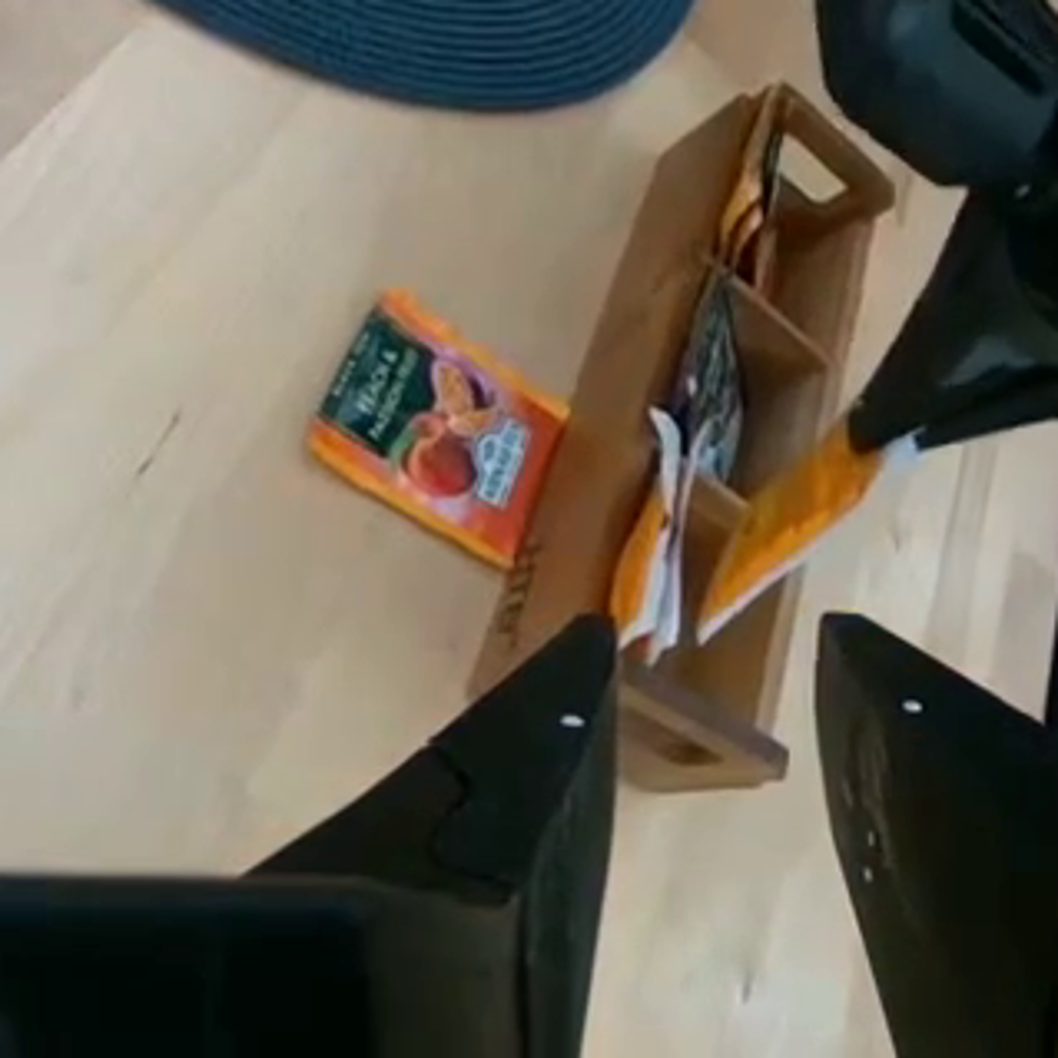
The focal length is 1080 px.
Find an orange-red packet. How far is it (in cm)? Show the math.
Location: (432, 429)
Edge pixels: (339, 365), (538, 483)
Size in pixels = √((538 − 339)² + (483 − 365)²) = 231 px
Physical size ≈ 7.4 cm
Distance = focal length × physical size / size in pixels = 1080 × 7.4 / 231 = 34.6 cm
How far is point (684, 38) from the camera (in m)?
0.470
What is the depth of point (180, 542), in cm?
28.0
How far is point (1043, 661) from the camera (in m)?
0.523
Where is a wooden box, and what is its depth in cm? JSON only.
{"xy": [668, 698], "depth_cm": 28.3}
